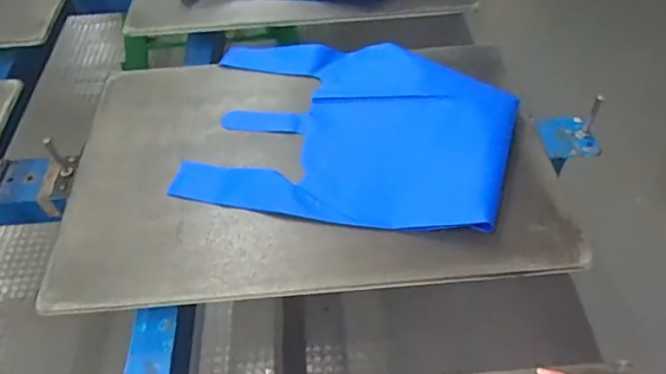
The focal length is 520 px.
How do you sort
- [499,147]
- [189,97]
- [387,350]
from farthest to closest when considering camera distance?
[387,350] → [189,97] → [499,147]

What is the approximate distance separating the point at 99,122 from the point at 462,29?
0.60 metres

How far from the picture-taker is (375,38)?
0.91m

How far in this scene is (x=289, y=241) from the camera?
594 millimetres

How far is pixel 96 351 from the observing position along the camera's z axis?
4.176 feet

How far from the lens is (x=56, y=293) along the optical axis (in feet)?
1.84

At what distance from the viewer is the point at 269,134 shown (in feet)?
2.30

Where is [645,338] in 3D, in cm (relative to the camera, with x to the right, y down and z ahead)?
(75.7, 36.9, 126.5)

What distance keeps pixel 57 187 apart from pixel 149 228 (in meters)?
0.16

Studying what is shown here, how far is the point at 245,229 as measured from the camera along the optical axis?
604mm

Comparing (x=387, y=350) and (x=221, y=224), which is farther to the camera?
(x=387, y=350)

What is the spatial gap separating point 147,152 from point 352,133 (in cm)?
27.2

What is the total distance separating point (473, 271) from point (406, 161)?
0.17 m

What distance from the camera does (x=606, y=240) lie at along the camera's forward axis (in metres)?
1.50

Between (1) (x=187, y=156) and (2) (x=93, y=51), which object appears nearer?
(1) (x=187, y=156)

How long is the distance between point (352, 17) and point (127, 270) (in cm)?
55.0

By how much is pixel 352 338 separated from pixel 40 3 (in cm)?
100.8

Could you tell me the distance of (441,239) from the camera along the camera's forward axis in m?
0.59

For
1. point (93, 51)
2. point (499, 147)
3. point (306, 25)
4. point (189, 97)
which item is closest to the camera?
point (499, 147)

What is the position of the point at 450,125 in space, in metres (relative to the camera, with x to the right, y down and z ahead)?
(0.153, -0.079, 0.678)

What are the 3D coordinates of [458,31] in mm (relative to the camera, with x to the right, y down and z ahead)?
(215, -267, 895)

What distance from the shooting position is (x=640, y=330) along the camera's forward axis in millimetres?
1281

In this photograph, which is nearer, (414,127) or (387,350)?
(414,127)
